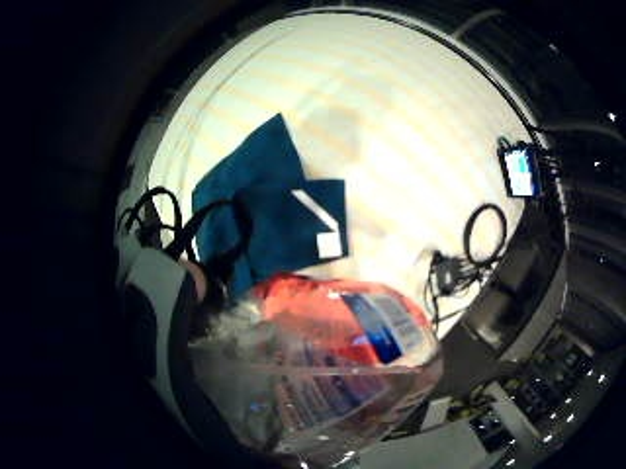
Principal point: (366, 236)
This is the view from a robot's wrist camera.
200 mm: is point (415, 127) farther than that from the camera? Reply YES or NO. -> YES
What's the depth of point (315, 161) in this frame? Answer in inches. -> Its depth is about 9.6 in.
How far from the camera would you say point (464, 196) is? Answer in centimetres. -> I'd say 28.4 cm.
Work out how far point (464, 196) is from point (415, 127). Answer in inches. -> 6.6 in or so.
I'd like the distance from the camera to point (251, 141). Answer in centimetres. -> Point (251, 141) sits about 21.3 cm away.
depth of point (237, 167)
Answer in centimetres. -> It's about 21.7 cm away.
